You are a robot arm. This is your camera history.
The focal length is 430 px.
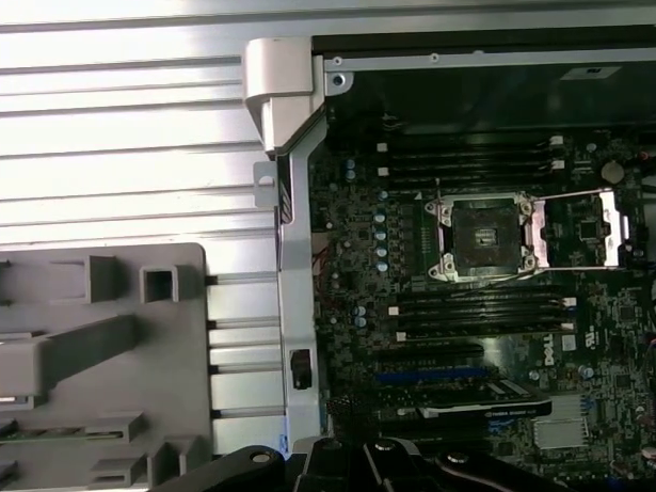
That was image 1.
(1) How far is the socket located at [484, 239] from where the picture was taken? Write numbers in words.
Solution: Thirty-six centimetres.
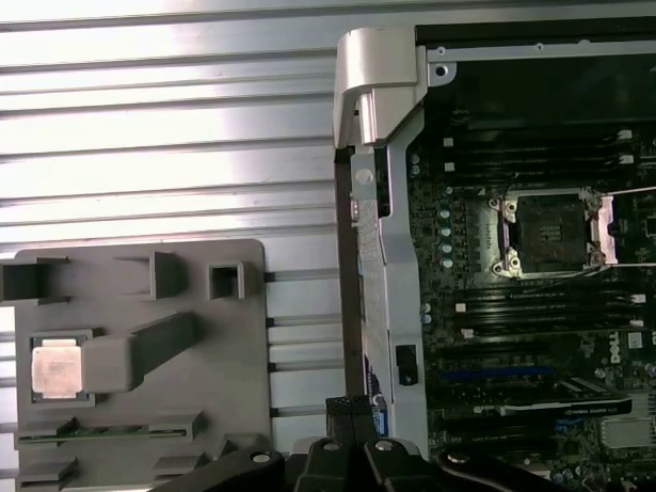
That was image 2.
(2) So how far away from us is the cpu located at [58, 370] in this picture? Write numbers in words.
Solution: Thirty-five centimetres.
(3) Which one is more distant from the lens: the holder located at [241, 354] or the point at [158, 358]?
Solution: The holder located at [241, 354].
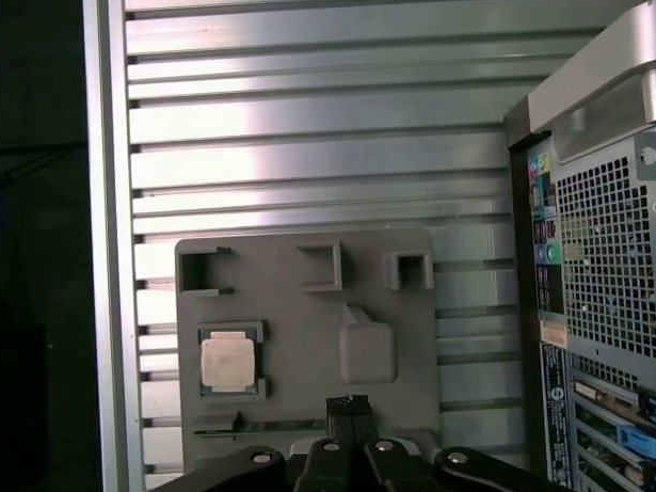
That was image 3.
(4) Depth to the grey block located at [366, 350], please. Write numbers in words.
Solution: Twenty-two centimetres.
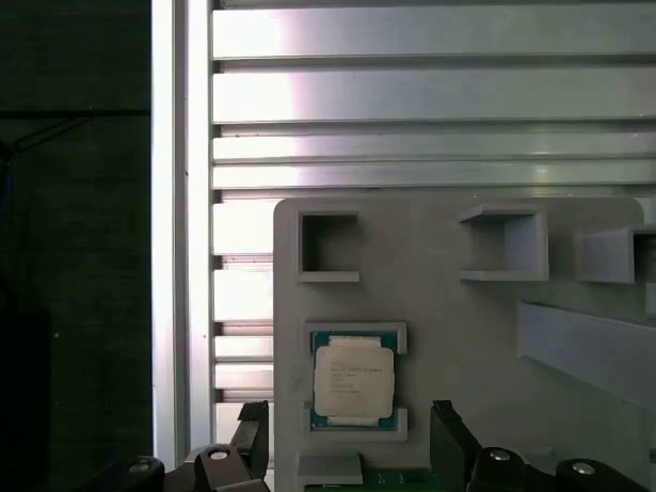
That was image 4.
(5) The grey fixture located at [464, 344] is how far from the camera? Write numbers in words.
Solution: Twenty-five centimetres.
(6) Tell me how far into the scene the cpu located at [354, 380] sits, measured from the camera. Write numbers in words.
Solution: Twenty-three centimetres.
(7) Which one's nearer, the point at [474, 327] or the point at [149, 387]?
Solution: The point at [474, 327].
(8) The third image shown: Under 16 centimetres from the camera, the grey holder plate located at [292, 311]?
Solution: Nope.
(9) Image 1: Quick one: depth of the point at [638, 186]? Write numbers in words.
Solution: Thirty-seven centimetres.
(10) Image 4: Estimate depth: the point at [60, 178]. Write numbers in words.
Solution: One hundred ten centimetres.
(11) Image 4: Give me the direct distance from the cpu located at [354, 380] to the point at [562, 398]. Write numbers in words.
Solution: Twelve centimetres.
